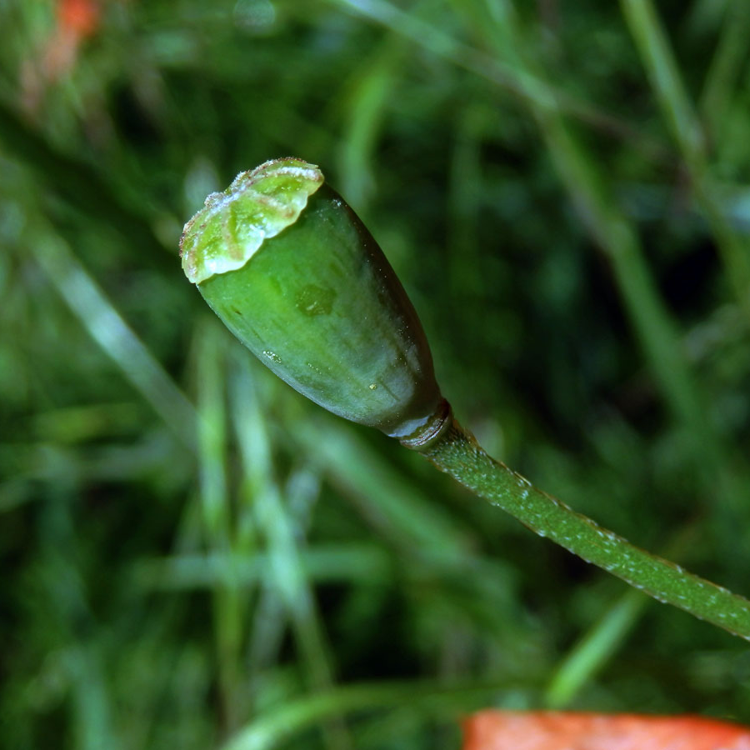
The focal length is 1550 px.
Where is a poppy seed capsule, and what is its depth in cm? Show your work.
Position in the image: (314, 298)
Edge pixels: (224, 192), (434, 438)
Apparent size = sqrt((434 - 224)^2 + (438 - 192)^2) = 323 px
Physical size: about 1.7 cm
Distance = focal length * physical size / apparent size = 1550 * 1.7 / 323 = 8.2 cm
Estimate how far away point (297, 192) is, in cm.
8.0
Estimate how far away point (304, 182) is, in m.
0.080
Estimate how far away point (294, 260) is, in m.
0.080
